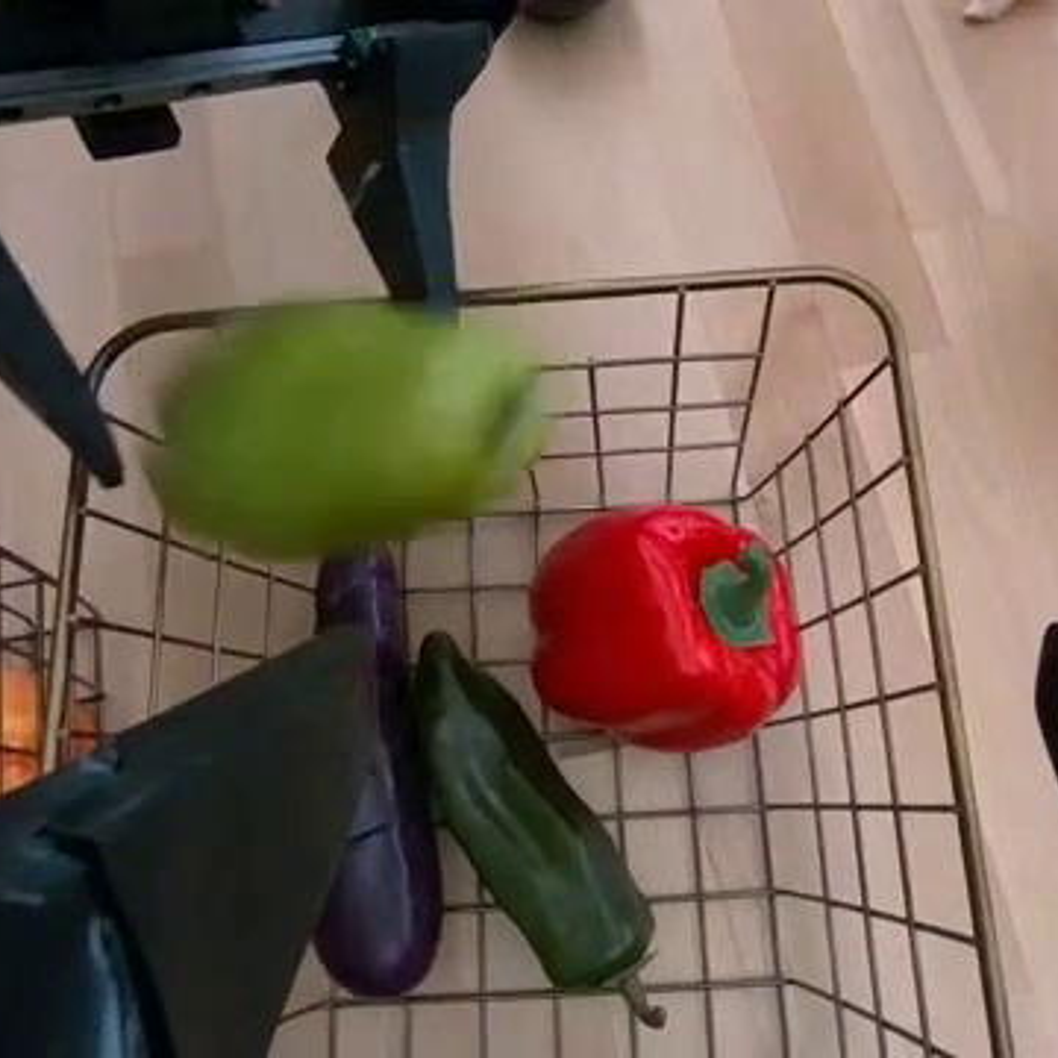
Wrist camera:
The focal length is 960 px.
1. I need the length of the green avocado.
8.1 centimetres
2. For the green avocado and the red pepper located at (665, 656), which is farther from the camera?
the red pepper
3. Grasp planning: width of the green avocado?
5.1 centimetres
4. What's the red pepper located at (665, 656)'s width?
7.9 centimetres
